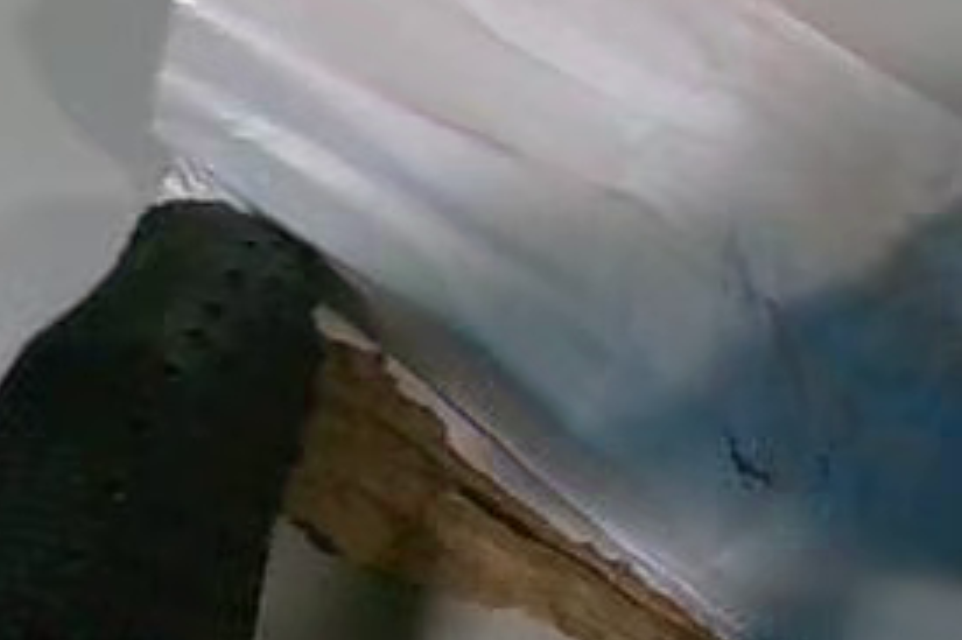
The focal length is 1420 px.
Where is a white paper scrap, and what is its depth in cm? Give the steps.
Location: (536, 159)
Edge pixels: (624, 560), (950, 109)
Span in the image = √((950 - 624)² + (560 - 109)²) = 556 px
Real span ≈ 4.0 cm
Distance from the camera = focal length · real span / span in the image = 1420 · 4.0 / 556 = 10.2 cm
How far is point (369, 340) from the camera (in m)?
0.10
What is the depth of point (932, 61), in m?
0.11
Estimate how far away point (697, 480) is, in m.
0.09
